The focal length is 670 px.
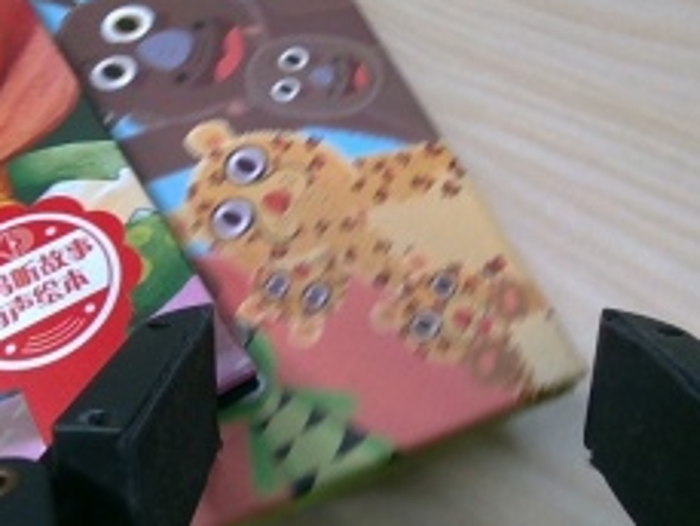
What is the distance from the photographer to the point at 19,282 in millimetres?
120

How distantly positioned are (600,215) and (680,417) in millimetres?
96

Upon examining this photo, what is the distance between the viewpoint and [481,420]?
11.1 cm

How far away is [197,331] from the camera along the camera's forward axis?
0.266 feet

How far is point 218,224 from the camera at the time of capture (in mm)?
128

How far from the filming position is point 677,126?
17.8 centimetres

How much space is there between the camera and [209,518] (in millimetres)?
101

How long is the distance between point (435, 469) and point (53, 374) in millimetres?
76

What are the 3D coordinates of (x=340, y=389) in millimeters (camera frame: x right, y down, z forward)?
(-2, 22, 112)

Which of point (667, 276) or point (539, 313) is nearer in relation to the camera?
point (539, 313)

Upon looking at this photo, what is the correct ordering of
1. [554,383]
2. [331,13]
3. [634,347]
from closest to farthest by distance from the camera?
[634,347], [554,383], [331,13]

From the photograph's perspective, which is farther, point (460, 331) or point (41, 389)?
point (460, 331)

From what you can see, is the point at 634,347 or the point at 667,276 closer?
the point at 634,347

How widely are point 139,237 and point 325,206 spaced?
36mm

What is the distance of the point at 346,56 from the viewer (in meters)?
0.15

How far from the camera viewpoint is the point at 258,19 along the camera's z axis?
15.8 centimetres

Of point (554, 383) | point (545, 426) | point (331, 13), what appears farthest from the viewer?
point (331, 13)

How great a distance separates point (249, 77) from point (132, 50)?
0.03 meters

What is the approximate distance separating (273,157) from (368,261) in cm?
3.1

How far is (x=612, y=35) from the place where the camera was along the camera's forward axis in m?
0.20

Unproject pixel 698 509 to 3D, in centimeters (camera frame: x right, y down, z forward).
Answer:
(3.8, 2.7, 7.2)

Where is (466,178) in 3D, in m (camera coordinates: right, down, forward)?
(0.023, -0.017, 0.135)
